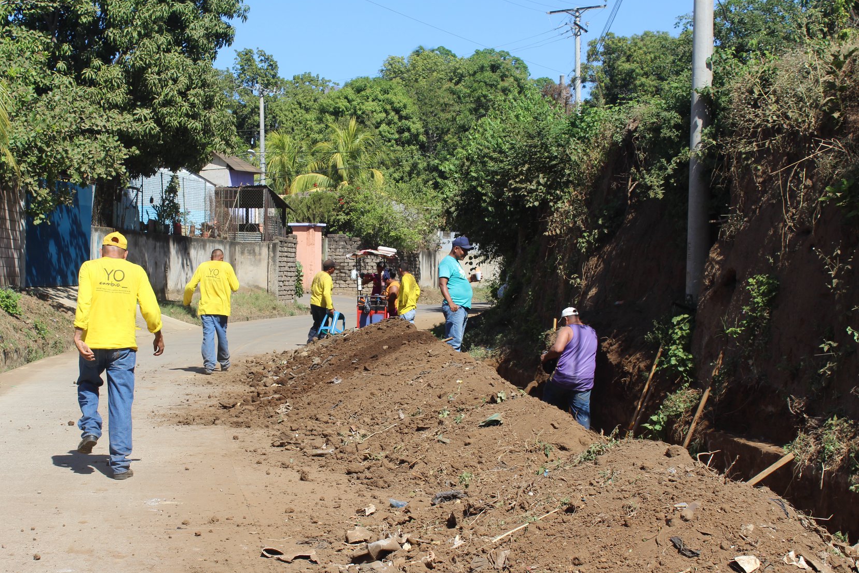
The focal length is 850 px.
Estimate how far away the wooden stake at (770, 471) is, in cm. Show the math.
Opposite edges: (748, 484), (794, 453)
True size ≈ 40.8 cm
Apparent size = √((794 − 748)² + (484 − 453)²) = 55 px
Depth = focal length × true size / apparent size = 850 × 40.8 / 55 = 630.5 cm
